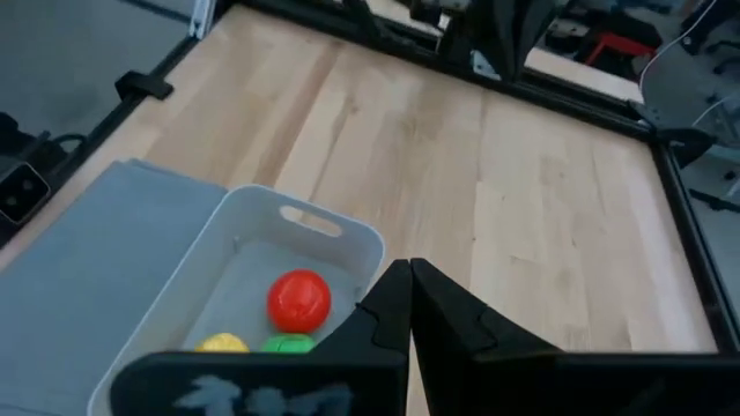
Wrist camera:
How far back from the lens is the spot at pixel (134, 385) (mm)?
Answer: 35 mm
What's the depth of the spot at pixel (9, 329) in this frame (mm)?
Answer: 277 mm
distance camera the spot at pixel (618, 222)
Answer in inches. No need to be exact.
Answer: 20 in
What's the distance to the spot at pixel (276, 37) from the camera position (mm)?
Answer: 576 mm
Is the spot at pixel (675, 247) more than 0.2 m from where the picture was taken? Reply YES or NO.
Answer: YES
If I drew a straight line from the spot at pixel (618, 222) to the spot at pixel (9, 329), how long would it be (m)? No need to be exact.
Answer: 0.66 m
